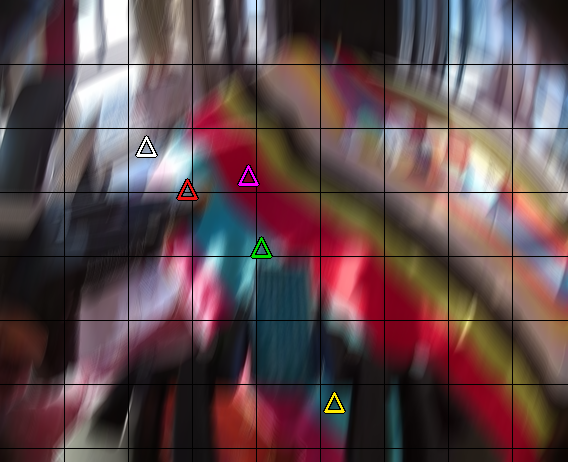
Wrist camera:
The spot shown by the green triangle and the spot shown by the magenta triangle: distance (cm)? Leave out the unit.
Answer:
11.0
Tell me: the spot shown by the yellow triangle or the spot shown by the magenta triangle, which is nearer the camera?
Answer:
spot shown by the yellow triangle
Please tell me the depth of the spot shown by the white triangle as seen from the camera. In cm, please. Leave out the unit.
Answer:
180.0
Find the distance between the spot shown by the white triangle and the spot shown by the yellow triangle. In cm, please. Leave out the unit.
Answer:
248.7
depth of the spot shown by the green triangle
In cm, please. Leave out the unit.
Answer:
20.1
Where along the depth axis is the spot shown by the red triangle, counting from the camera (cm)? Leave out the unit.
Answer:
17.2
